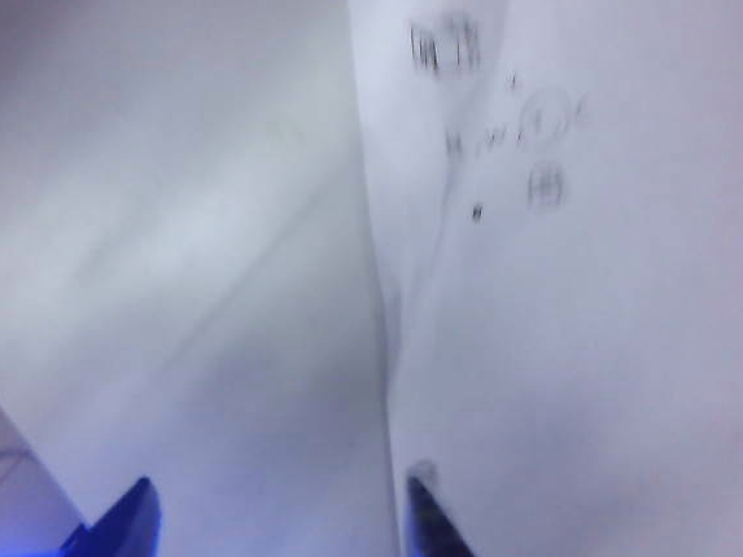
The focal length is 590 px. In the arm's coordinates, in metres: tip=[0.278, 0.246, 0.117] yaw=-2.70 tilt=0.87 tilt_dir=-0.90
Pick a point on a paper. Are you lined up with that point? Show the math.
Paper: at (588, 271)
Spot straight below the gripper: (388, 459)
Gap right in the image ≈ 0.063 m
Gap up in the image ≈ 0.056 m
Image right, in the arm's axes = (cos(yaw), sin(yaw)) = (cos(-2.70), sin(-2.70)) = (-0.904, -0.427)
Image up, in the arm's axes = (-sin(yaw), cos(yaw)) = (0.427, -0.904)
Move = gap right × image right + gap up × image up = 0.063 × (-0.904, -0.427) + 0.056 × (0.427, -0.904) = (-0.033, -0.078) m
Goal = tip + move = (0.278, 0.246) + (-0.033, -0.078) = (0.245, 0.168) m
Distance to move = √((-0.033)² + (-0.078)²) = 0.085 m
Lined up (within 0.02 m)? 0.085 ≥ 0.02, so no
